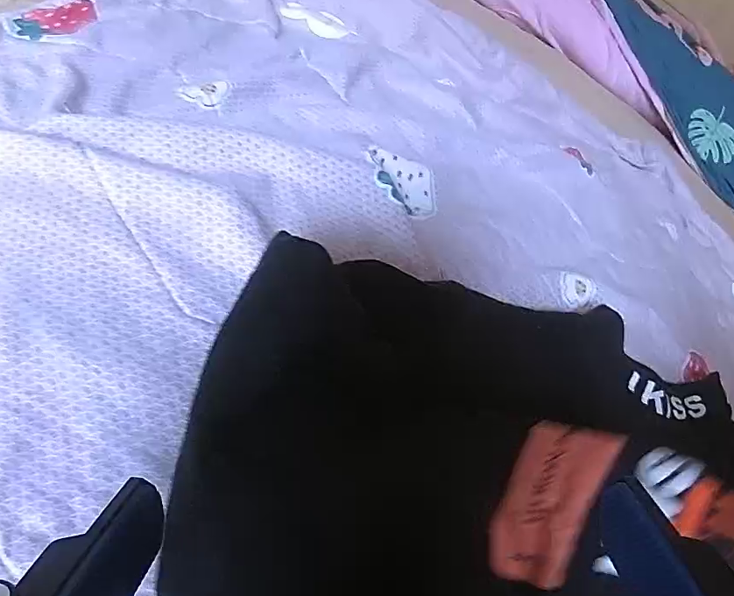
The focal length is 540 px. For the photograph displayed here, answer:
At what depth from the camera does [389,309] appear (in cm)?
25.6

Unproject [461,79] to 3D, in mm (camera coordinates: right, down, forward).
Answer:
(93, -222, 510)

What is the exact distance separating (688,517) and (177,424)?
7.59 inches

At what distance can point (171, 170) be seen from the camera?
26.0cm

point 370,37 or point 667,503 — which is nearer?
point 667,503

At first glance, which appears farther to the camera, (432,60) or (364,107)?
(432,60)

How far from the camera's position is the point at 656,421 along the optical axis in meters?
0.316

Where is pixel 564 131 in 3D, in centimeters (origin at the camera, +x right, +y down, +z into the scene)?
(22.6, -19.5, 57.4)

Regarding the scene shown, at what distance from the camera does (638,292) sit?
42.1 cm

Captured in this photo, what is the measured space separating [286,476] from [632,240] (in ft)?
1.429

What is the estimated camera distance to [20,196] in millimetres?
220

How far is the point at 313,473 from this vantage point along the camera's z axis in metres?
0.176

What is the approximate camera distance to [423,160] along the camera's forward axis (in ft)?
1.262

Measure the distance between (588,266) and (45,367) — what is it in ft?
1.245

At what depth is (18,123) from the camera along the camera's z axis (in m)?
0.244

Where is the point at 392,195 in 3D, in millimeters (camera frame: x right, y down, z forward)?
(15, -61, 319)

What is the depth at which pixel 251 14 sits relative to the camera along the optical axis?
0.433 metres

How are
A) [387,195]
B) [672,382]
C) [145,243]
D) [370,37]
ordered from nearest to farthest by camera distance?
[145,243], [387,195], [672,382], [370,37]

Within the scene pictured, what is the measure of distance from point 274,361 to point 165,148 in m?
0.151

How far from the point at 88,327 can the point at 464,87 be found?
1.393ft

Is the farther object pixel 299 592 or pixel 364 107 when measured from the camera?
pixel 364 107

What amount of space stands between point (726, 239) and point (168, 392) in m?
0.691

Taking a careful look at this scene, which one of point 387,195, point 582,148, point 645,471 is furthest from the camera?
point 582,148
